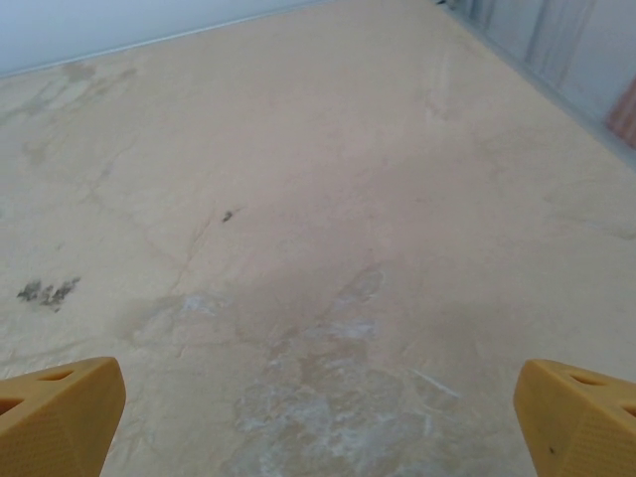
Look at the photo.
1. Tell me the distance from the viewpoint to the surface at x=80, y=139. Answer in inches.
11.1
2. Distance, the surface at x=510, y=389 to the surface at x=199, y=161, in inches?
8.3
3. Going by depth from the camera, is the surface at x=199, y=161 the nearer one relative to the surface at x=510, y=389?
nope
